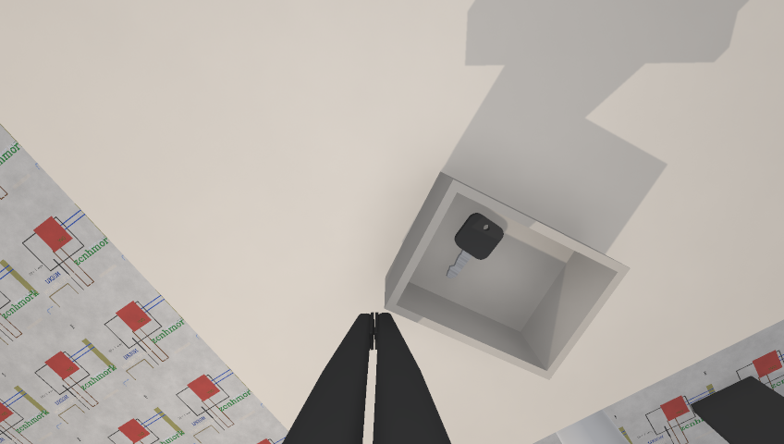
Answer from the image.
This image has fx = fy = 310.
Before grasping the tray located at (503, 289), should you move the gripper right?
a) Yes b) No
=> a) Yes
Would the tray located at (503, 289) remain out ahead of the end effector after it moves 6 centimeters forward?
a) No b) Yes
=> a) No
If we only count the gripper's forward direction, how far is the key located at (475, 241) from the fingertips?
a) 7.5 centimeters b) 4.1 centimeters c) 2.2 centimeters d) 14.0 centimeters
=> c) 2.2 centimeters
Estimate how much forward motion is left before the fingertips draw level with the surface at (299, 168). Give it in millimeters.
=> 31 millimeters.
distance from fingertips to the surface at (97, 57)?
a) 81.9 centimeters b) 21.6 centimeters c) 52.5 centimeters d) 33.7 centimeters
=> b) 21.6 centimeters
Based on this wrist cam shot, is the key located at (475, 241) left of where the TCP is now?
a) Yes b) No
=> b) No
